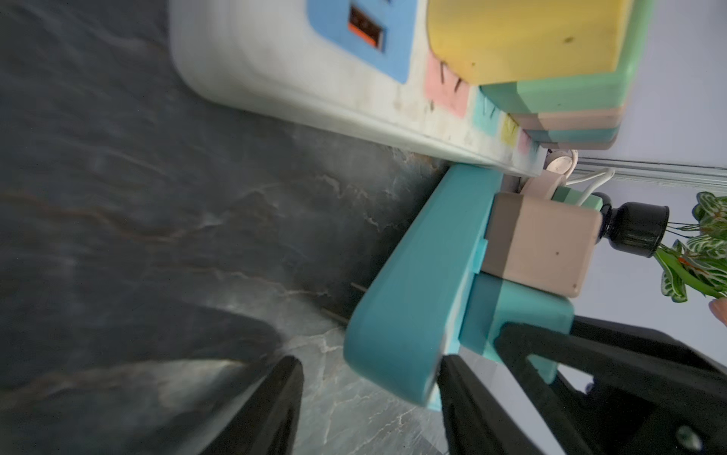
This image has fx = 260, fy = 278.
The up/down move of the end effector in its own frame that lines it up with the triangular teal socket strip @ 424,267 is 3cm up.
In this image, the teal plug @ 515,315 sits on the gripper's right.
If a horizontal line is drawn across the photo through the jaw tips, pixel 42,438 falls below it.
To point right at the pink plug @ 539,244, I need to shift 8cm to the right and 3cm up.
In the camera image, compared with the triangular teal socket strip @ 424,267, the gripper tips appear lower.
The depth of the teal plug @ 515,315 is 12cm.
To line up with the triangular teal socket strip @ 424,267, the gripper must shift right.
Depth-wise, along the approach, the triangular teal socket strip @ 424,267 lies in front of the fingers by 2cm.
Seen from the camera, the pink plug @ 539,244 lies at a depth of 12cm.
